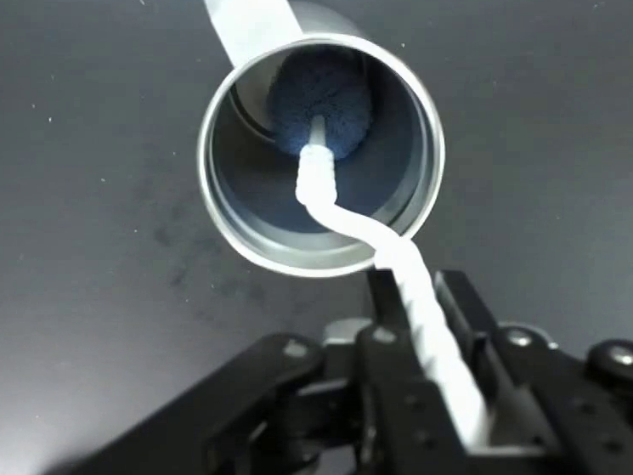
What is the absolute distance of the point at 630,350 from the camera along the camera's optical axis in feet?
0.400

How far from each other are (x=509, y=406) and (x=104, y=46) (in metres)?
0.383

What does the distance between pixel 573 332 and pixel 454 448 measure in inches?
19.08

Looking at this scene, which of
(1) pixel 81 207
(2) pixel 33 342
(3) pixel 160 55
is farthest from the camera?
(2) pixel 33 342

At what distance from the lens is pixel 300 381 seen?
11.3 cm

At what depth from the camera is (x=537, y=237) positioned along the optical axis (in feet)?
1.620

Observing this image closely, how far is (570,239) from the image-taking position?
19.56 inches

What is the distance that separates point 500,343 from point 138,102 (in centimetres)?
36.1

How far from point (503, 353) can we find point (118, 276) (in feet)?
1.300

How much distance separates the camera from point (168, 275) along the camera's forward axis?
0.475 metres

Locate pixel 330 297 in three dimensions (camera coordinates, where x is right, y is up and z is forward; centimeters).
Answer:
(1.1, -4.8, 49.4)

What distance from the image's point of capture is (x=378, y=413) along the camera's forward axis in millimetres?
96

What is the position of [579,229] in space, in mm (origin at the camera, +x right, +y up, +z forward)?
(206, 7, 495)

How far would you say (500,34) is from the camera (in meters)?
0.436

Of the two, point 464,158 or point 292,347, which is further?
point 464,158

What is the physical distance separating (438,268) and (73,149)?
0.286m

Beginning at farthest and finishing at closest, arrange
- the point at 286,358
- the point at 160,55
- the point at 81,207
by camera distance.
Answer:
the point at 81,207 > the point at 160,55 > the point at 286,358

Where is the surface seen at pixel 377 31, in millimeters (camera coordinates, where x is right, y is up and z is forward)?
(41, 140, 427)

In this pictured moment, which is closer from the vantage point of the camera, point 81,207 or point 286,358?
point 286,358

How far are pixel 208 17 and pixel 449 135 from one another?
188 millimetres

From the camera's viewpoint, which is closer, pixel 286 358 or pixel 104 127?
pixel 286 358

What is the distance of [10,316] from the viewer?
47.5 cm

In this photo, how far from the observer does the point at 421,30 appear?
429 millimetres
